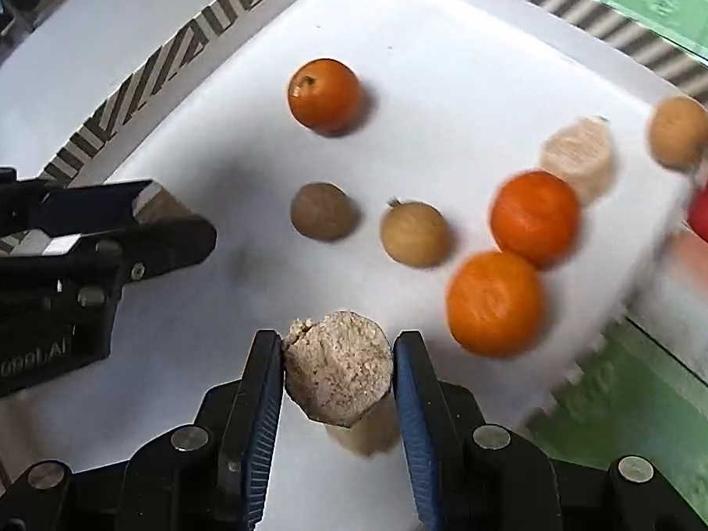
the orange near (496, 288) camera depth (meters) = 0.136
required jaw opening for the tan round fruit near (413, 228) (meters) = 0.025
